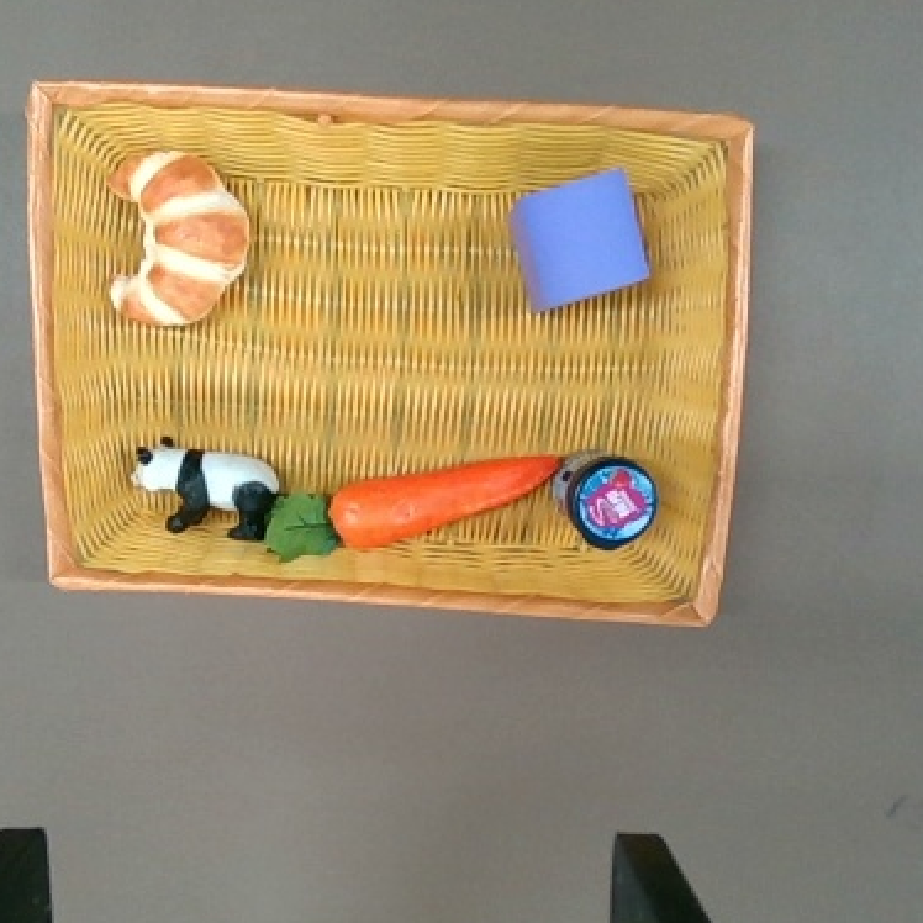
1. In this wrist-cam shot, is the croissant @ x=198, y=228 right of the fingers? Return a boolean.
False
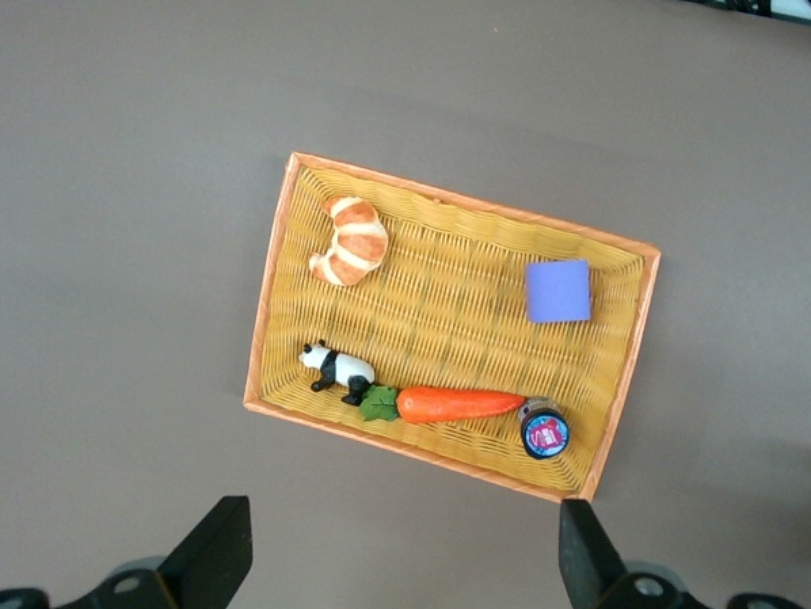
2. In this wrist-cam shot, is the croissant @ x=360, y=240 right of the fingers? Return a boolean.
False
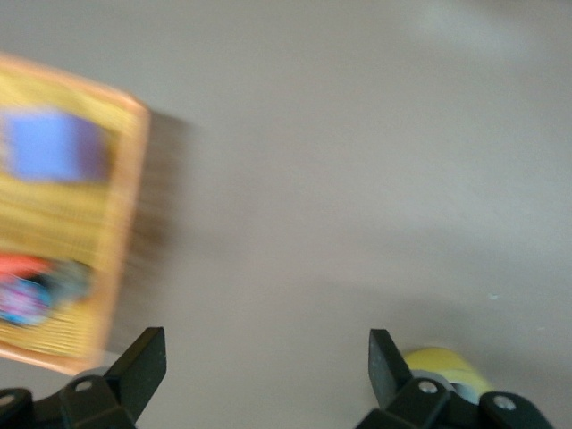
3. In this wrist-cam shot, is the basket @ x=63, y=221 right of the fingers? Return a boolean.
False
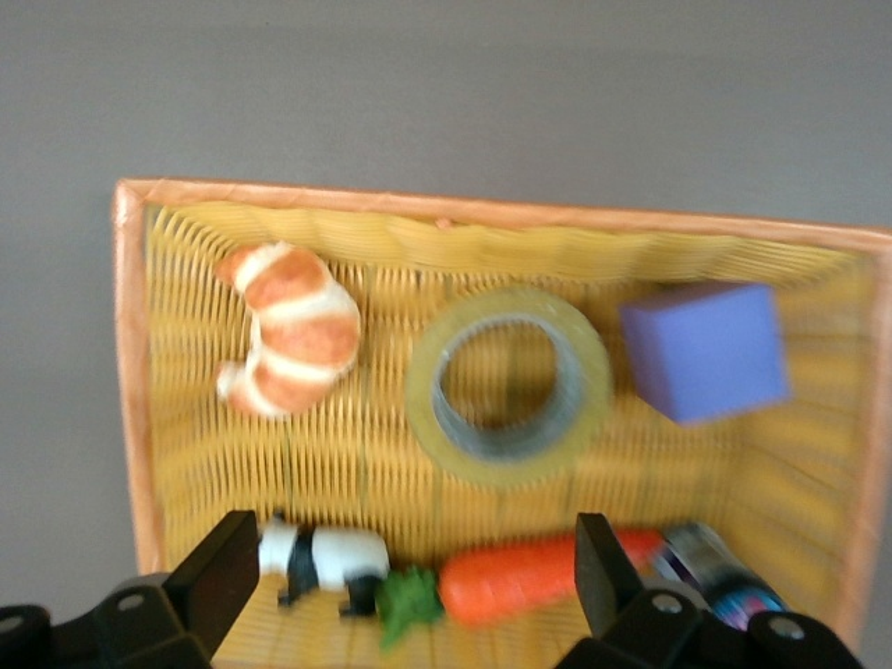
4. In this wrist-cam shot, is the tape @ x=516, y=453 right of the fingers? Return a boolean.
True
